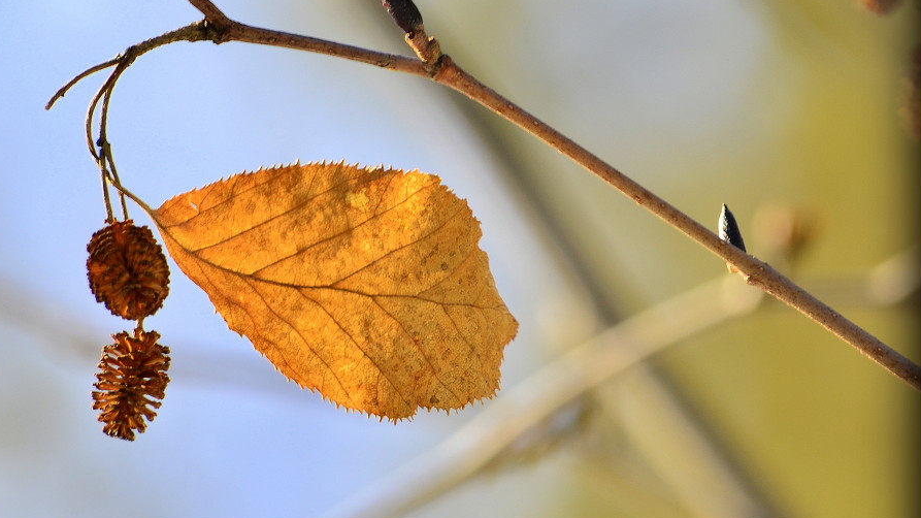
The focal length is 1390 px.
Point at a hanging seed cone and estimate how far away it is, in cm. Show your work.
Position in the image: (131, 383)
Edge pixels: (117, 438), (144, 330)
Size in pixels = sqrt((144 - 117)^2 + (438 - 330)^2) = 111 px
Real size ≈ 1.4 cm
Depth = focal length * real size / size in pixels = 1390 * 1.4 / 111 = 17.5 cm
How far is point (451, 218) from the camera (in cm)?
17.3
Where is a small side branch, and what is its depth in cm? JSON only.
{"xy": [516, 116], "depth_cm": 15.6}
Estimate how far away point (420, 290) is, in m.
0.174
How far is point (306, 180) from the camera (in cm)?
17.5
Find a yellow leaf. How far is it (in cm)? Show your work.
Position in the image: (349, 282)
Edge pixels: (170, 199), (502, 353)
Size in pixels = sqrt((502 - 170)^2 + (353 - 199)^2) = 366 px
Real size ≈ 4.6 cm
Depth = focal length * real size / size in pixels = 1390 * 4.6 / 366 = 17.5 cm
